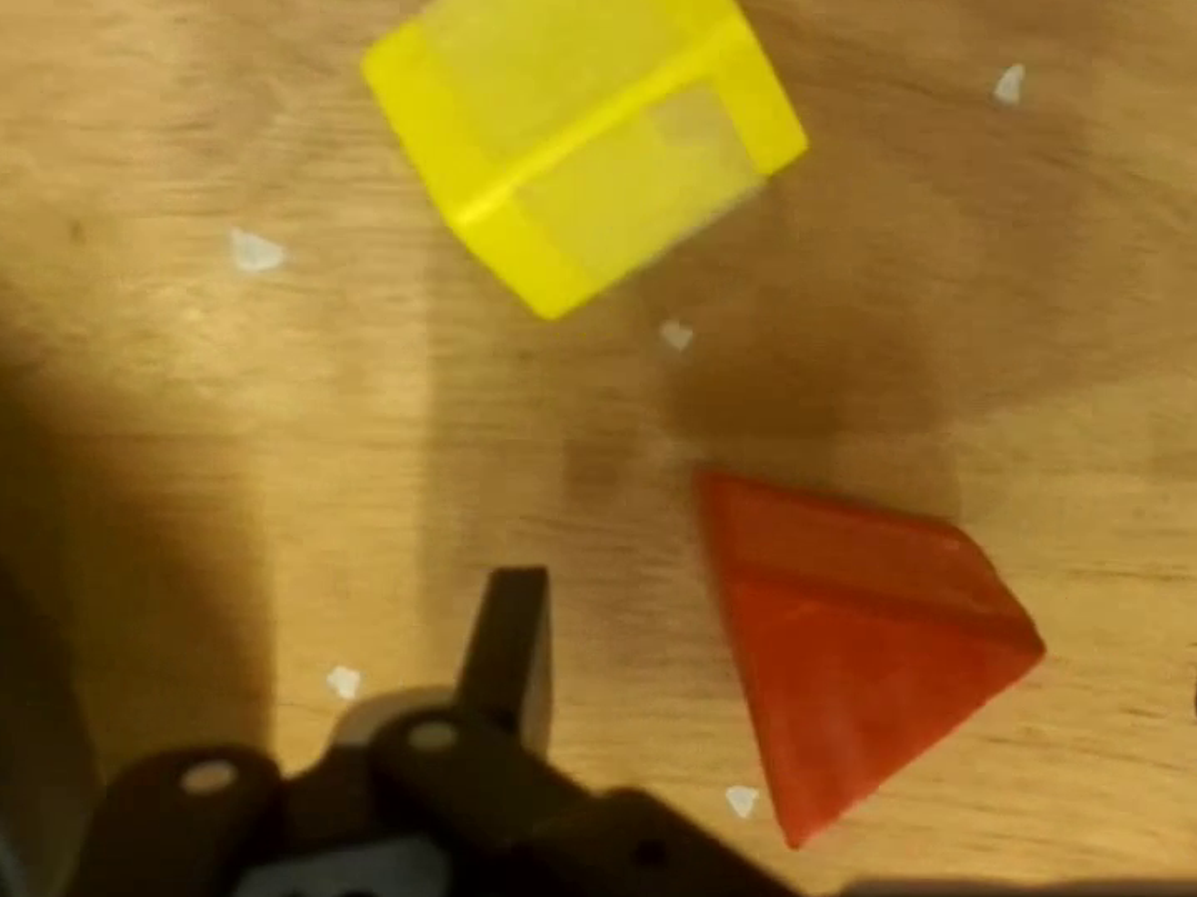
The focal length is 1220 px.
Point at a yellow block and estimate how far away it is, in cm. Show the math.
Pixel: (580, 95)
Edges: (432, 196), (732, 0)
Span in the image = √((732 - 432)² + (196 - 0)²) = 358 px
Physical span ≈ 4.1 cm
Distance = focal length × physical span / span in the image = 1220 × 4.1 / 358 = 14.0 cm
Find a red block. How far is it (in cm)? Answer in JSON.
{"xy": [876, 619], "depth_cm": 15.9}
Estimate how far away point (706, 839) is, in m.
0.09
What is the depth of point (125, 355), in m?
0.18
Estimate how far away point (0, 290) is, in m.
0.18
